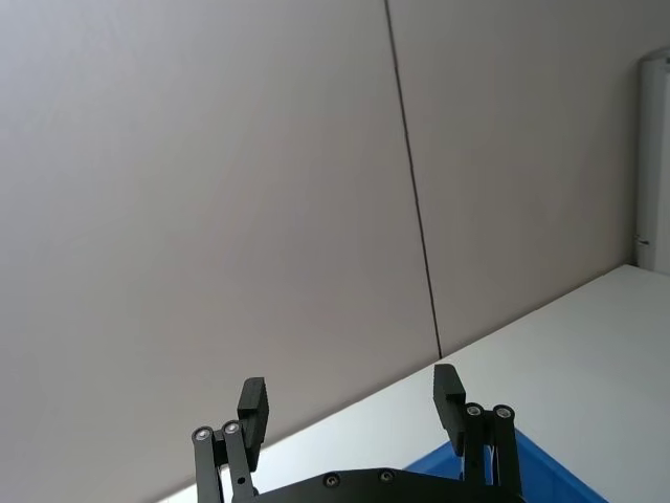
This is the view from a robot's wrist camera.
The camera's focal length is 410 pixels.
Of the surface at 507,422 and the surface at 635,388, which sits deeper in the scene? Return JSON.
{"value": "surface at 635,388"}

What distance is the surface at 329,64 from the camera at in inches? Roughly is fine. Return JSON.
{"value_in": 18}

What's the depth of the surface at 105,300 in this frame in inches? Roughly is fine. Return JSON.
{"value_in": 16}

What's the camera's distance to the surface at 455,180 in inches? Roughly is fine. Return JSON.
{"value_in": 22}

